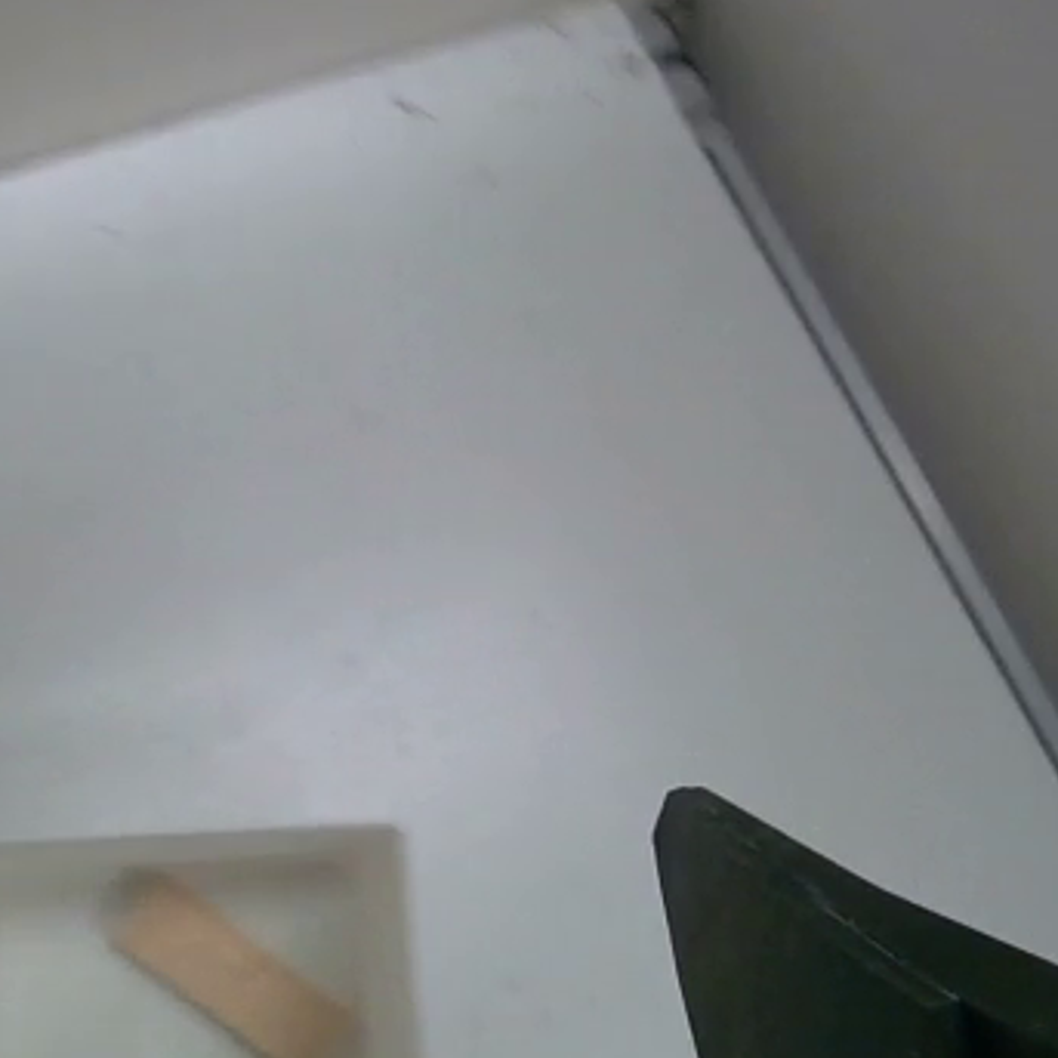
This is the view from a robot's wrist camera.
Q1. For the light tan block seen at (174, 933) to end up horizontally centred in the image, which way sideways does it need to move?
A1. right

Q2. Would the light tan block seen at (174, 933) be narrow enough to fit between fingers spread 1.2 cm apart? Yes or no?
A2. no

